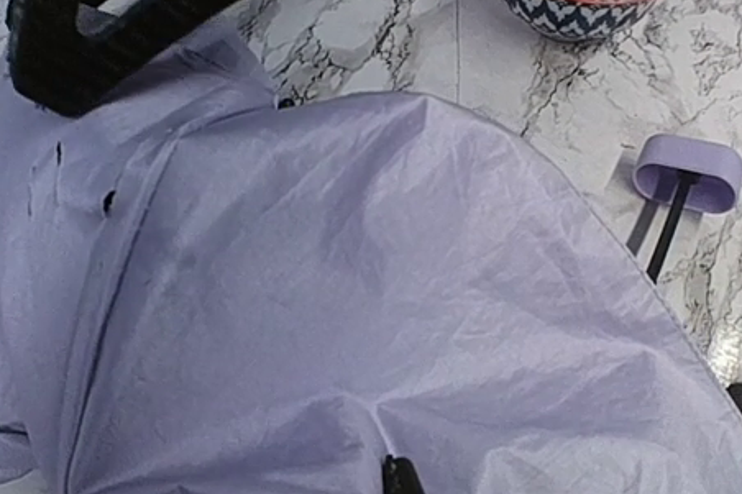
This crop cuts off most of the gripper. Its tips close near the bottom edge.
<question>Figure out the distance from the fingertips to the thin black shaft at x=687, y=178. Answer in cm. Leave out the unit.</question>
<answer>21.4</answer>
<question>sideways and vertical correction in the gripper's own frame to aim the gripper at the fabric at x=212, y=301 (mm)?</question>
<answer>32 left; 26 up</answer>
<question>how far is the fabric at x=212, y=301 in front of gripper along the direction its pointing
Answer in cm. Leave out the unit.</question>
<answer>2.1</answer>
